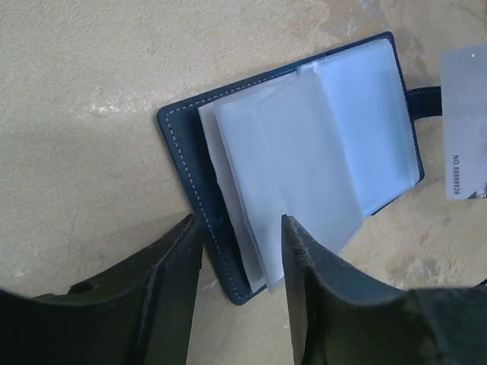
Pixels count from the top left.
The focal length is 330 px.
Input: Seen from the reverse side of a transparent slide of this photo, which side of the silvery grey VIP card @ <484, 74> is the wallet on: left or right?
Output: right
Input: If the wallet is tapped gently on its left side as the camera sees it, so it shifts a bit, are the silvery grey VIP card @ <484, 74> and the wallet closer together or further apart afterwards?
Output: closer together
Input: If you scatter-plot the objects' pixel coordinates on matplotlib's default y-up axes without inverting them, which of the wallet or the silvery grey VIP card @ <484, 74> is plotted lower?
Output: the silvery grey VIP card
